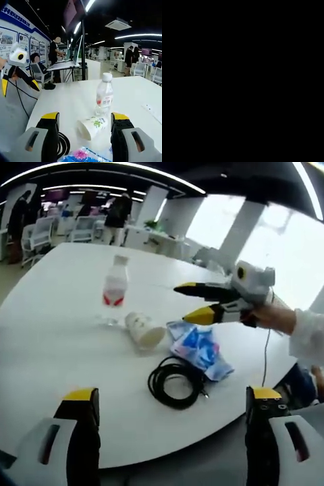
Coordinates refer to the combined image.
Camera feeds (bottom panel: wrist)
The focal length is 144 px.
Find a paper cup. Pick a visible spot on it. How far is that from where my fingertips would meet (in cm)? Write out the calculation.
Where the fingertips would meet: pixel (164, 383), depth: about 12.4 cm
Paper cup: pixel (144, 331), depth: about 29.3 cm
Ahead = object depth - fingertip depth = 29.3 - 12.4 = 16.9 cm
Right of the fingertips: about -4.5 cm
Down from the fingertips: about -4.6 cm
Distance = sqrt(ahead^2 + right^2 + down^2) = sqrt(16.9^2 + (-4.5)^2 + (-4.6)^2) = 18.1 cm
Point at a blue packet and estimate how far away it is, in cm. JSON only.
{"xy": [197, 348], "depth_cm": 32.0}
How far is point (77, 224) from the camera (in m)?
1.614
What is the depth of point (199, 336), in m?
0.378
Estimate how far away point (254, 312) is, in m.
0.250
